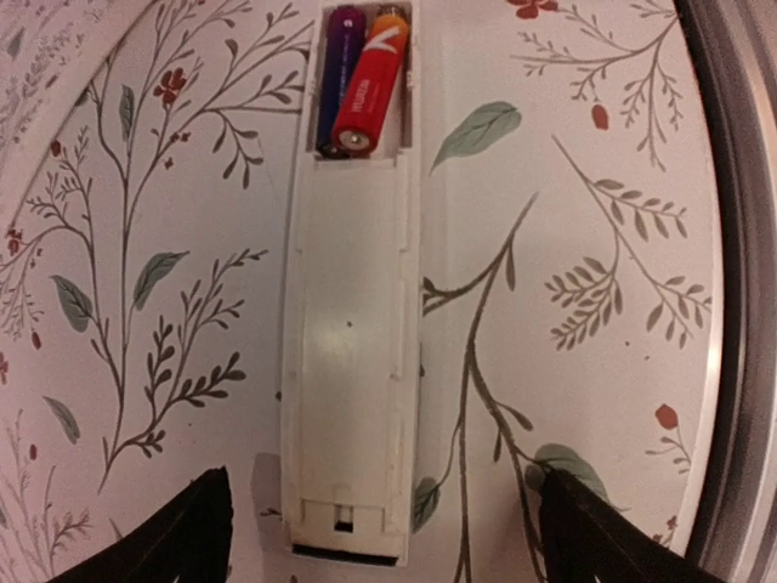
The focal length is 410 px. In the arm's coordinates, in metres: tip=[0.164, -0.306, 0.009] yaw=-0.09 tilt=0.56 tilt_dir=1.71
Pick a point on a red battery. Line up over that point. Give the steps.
Red battery: at (357, 130)
Spot straight below the gripper: (386, 495)
Error right in the picture ≈ -0.002 m
Error up in the picture ≈ 0.082 m
Picture right, in the arm's axes = (cos(yaw), sin(yaw)) = (cos(-0.09), sin(-0.09)) = (0.996, -0.090)
Picture up, in the arm's axes = (-sin(yaw), cos(yaw)) = (0.090, 0.996)
Move = error right × picture right + error up × picture up = -0.002 × (0.996, -0.090) + 0.082 × (0.090, 0.996) = (0.005, 0.082) m
Goal = tip + move = (0.164, -0.306) + (0.005, 0.082) = (0.169, -0.224) m
Length of the move = √(0.005² + 0.082²) = 0.082 m
Lined up already (within 0.02 m)? 0.082 ≥ 0.02, so no
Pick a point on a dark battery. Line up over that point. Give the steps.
Dark battery: at (346, 30)
Spot straight below the gripper: (386, 495)
Error right in the picture ≈ -0.008 m
Error up in the picture ≈ 0.118 m
Picture right, in the arm's axes = (cos(yaw), sin(yaw)) = (cos(-0.09), sin(-0.09)) = (0.996, -0.090)
Picture up, in the arm's axes = (-sin(yaw), cos(yaw)) = (0.090, 0.996)
Move = error right × picture right + error up × picture up = -0.008 × (0.996, -0.090) + 0.118 × (0.090, 0.996) = (0.003, 0.118) m
Goal = tip + move = (0.164, -0.306) + (0.003, 0.118) = (0.167, -0.188) m
Length of the move = √(0.003² + 0.118²) = 0.118 m
Lined up already (within 0.02 m)? 0.118 ≥ 0.02, so no
